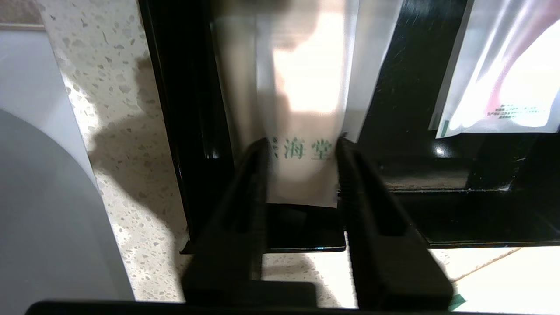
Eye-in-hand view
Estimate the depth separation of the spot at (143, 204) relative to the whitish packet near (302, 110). approximately 69 mm
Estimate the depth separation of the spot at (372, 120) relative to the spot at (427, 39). approximately 25 mm
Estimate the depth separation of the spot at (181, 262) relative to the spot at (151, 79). approximately 70 mm
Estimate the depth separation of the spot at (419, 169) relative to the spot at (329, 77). approximately 63 mm
